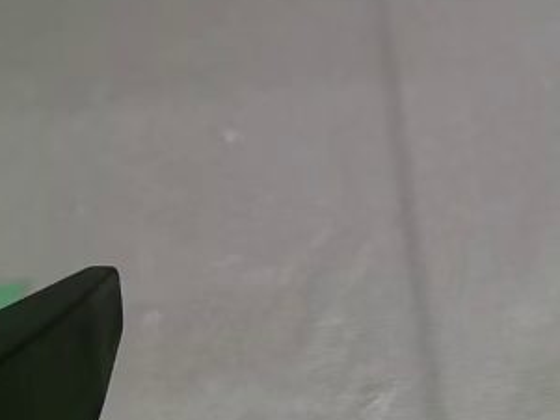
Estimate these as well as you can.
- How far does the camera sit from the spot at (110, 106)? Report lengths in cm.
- Somewhere near 30.8 centimeters.
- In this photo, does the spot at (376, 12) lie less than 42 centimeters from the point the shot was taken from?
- Yes.
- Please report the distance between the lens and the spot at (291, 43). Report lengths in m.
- Roughly 0.307 meters.
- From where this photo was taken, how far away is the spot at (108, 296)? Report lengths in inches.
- Close to 4.1 inches.
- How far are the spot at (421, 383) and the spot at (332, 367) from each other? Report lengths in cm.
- 3.6 centimeters or so.
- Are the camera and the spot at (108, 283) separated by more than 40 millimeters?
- Yes.
